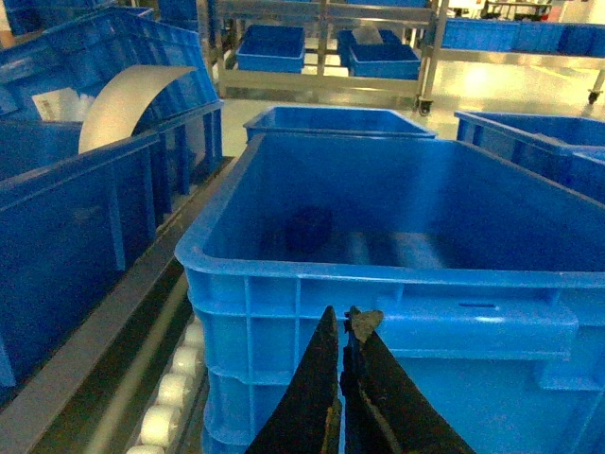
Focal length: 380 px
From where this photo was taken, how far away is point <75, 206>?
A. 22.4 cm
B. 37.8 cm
B. 37.8 cm

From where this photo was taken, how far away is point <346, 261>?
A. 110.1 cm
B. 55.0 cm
B. 55.0 cm

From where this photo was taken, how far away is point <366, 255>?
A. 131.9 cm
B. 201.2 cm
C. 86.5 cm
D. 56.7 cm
D. 56.7 cm

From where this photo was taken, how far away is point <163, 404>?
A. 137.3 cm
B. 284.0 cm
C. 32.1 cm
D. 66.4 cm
C. 32.1 cm

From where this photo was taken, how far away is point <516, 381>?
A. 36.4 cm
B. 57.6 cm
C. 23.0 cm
C. 23.0 cm

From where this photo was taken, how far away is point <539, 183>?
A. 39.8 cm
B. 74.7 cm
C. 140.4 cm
A. 39.8 cm

